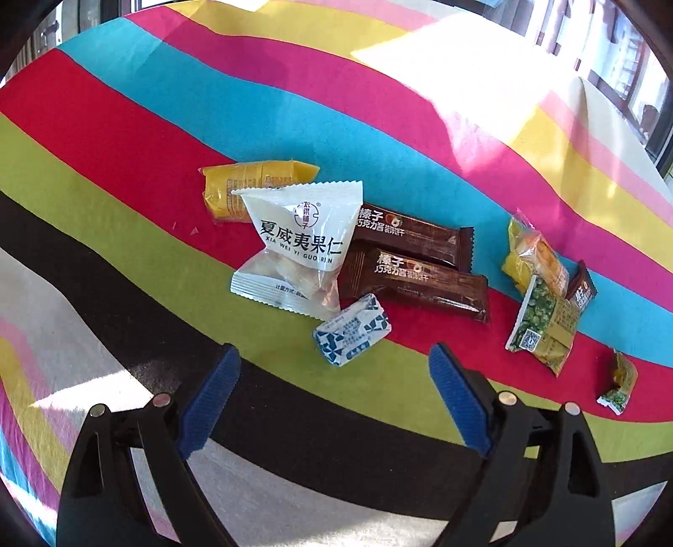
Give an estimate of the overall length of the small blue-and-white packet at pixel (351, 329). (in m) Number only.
0.036
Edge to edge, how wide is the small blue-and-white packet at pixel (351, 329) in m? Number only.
0.022
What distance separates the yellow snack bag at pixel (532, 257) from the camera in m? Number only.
0.135
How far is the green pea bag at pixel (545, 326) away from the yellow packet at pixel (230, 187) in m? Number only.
0.203
